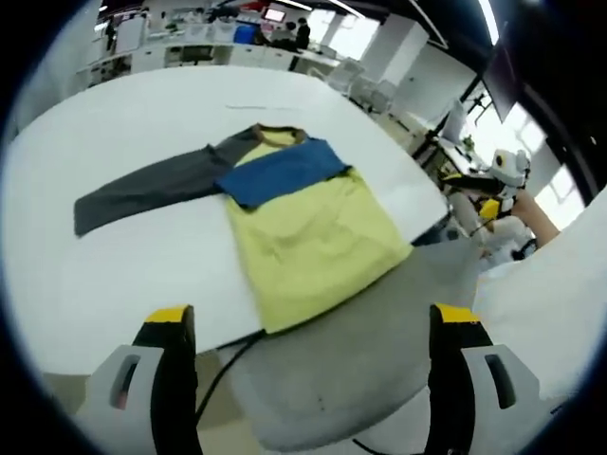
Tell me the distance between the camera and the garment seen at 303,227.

Approx. 0.327 m.

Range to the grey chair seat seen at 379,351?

Approx. 0.254 m.

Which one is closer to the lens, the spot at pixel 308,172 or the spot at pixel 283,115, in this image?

The spot at pixel 308,172.

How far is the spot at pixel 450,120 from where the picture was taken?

Approx. 0.747 m.

